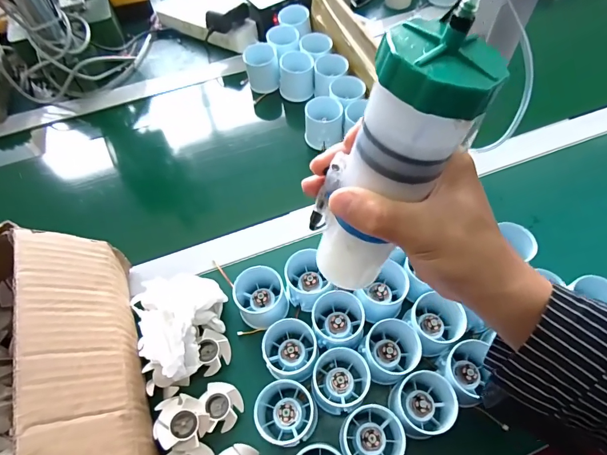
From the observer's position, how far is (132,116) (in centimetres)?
79.0

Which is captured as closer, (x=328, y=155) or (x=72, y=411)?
(x=328, y=155)

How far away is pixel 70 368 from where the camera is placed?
1.004ft

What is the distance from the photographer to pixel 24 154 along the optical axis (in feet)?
2.22

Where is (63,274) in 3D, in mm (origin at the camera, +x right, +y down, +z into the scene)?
(-220, 44, 352)

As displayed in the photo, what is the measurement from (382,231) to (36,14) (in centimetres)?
64.5

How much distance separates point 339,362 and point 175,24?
26.95 inches

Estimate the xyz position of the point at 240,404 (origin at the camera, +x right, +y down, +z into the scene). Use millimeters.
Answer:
(-61, 176, 368)

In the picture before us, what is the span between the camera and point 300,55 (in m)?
0.60

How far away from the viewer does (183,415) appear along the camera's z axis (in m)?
0.34

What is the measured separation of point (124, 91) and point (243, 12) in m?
0.25

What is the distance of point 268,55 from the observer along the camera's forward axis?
0.59m

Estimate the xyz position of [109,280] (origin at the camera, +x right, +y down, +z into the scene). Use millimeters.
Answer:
(-195, 54, 383)

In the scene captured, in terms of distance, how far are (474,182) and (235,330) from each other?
11.37 inches

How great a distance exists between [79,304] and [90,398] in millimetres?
86

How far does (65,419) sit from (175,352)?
0.296ft

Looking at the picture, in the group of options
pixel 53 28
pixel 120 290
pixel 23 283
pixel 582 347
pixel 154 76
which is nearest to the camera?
pixel 582 347

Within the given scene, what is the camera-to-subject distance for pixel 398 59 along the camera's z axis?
0.531 feet

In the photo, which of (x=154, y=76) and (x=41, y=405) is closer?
(x=41, y=405)

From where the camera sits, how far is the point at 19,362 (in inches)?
11.19

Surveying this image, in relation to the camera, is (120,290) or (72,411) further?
(120,290)

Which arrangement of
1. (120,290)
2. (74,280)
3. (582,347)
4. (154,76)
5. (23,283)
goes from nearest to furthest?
1. (582,347)
2. (23,283)
3. (74,280)
4. (120,290)
5. (154,76)

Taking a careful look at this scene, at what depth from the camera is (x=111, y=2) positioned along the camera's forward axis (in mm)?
729
